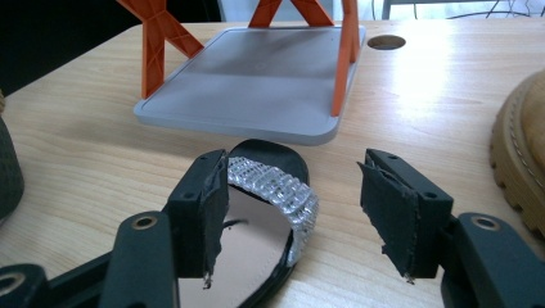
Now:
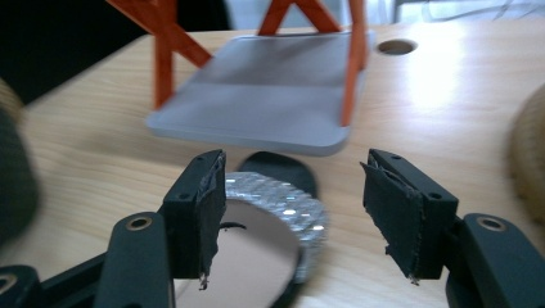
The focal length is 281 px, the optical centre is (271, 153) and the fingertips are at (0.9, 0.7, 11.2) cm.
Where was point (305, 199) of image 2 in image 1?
[293, 183]
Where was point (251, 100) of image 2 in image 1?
[241, 90]
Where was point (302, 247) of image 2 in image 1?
[292, 229]
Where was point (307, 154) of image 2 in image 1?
[297, 143]
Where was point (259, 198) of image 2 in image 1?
[248, 181]
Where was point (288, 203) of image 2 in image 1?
[278, 186]
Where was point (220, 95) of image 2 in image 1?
[210, 85]
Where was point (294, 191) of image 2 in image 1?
[283, 176]
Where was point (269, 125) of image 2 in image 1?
[259, 114]
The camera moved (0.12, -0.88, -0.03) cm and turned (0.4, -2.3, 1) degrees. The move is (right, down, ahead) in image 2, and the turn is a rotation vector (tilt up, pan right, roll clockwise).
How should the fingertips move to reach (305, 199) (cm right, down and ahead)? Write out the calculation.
Match in image 1: (293, 183)
Lens distortion: small
With the camera's turn undone = (293, 183) rotated by (-0.4, 2.3, -1) degrees = (305, 185)
Parallax in y = 185 − 199 = -14 px
Pixels from centre = 185 − 153 = 32 px
Depth = (focal length × move down − pixels from centre × move ahead) / parallax = (281 × (-0.88) − 32 × (-0.03)) / (-14) = (-247.28 − (-0.96)) / (-14) = -246.32 / (-14) = 17.6 cm
Right of the camera = (x − centre x) × depth / focal length = (305 − 271) × 17.6 / 281 = 2.1 cm
Down from the camera = (y − centre y) × depth / focal length = (199 − 153) × 17.6 / 281 = 2.9 cm
From the fingertips = (right, down, depth) − fingertips = (2.1, 2.9, 17.6) − (0.9, 0.7, 11.2) = (1.2, 2.2, 6.4) cm
Is that point where the fingertips would close? no
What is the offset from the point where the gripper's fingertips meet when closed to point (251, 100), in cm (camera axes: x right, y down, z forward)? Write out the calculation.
Match in image 1: (241, 90)
Lens distortion: small
With the camera's turn undone = (241, 90) rotated by (-0.4, 2.3, -1) degrees = (251, 93)
Parallax in y = 93 − 100 = -7 px, too small to triangulate
Estimated depth ≈ 33.2 cm
Right of the camera = (x − centre x) × depth / focal length = (251 − 271) × 33.2 / 281 = -2.4 cm
Down from the camera = (y − centre y) × depth / focal length = (100 − 153) × 33.2 / 281 = -6.3 cm
From the fingertips = (right, down, depth) − fingertips = (-2.4, -6.3, 33.2) − (0.9, 0.7, 11.2) = (-3.3, -7.0, 22.0) cm
Is that point where the fingertips would close? no
